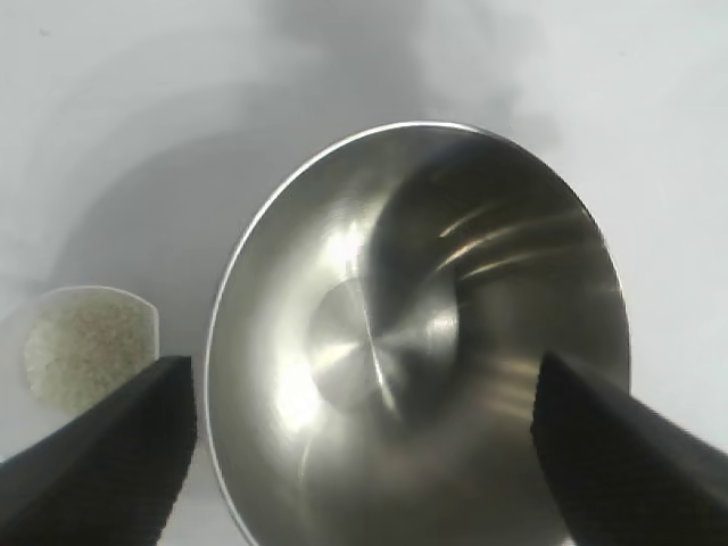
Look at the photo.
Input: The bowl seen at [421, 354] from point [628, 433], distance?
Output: 25.5 cm.
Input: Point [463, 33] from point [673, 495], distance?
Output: 35.7 cm.
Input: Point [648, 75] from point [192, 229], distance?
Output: 34.4 cm.
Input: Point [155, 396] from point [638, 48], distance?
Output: 44.4 cm.
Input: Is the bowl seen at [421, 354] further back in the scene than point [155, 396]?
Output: Yes.
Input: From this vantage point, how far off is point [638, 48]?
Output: 43.5 cm.
